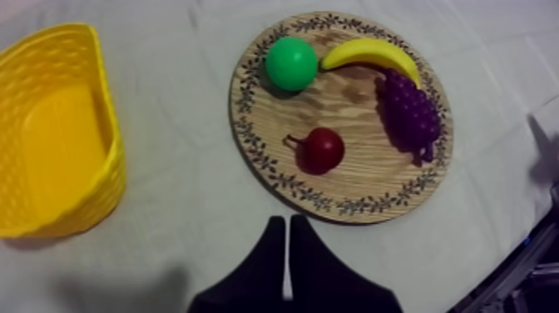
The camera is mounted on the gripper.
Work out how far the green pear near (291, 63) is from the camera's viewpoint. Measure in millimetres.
roughly 372 millimetres
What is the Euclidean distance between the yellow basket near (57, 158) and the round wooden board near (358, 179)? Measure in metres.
roughly 0.39 metres
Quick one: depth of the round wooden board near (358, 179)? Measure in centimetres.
roughly 39 centimetres
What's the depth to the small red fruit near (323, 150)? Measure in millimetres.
roughly 356 millimetres
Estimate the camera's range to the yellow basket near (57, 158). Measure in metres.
roughly 0.35 metres
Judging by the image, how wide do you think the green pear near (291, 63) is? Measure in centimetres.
roughly 6 centimetres
